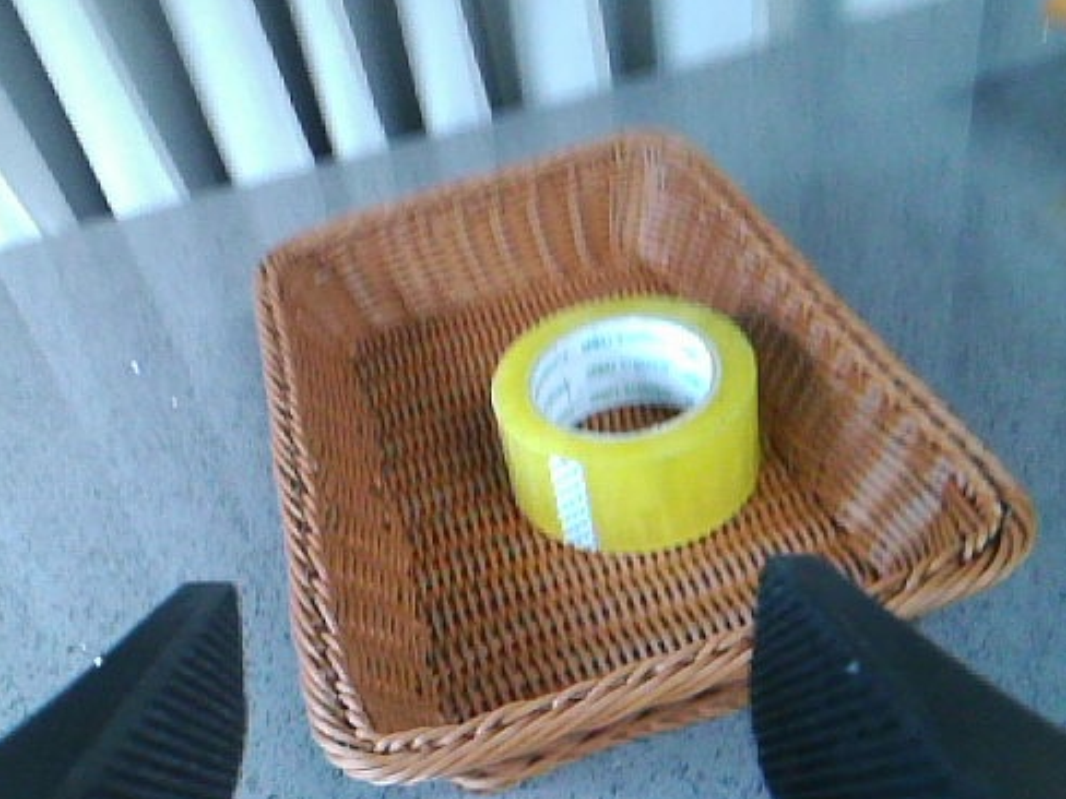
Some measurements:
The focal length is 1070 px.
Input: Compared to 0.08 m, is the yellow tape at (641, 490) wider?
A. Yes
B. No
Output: A
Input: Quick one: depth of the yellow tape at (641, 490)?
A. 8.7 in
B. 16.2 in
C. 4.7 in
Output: B
